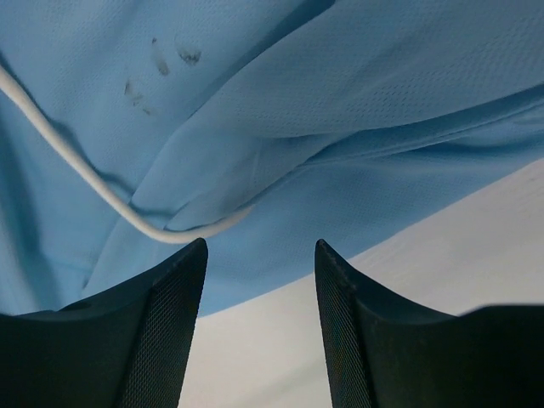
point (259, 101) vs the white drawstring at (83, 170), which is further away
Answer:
The more distant is the white drawstring at (83, 170).
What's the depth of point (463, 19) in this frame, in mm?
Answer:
Point (463, 19) sits about 109 millimeters away.
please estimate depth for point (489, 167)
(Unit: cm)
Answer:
Depth: 17.5 centimeters.
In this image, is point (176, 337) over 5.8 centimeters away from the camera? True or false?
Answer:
true
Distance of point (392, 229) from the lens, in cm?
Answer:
Roughly 20.0 centimeters.
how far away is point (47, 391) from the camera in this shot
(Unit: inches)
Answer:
1.9 inches.
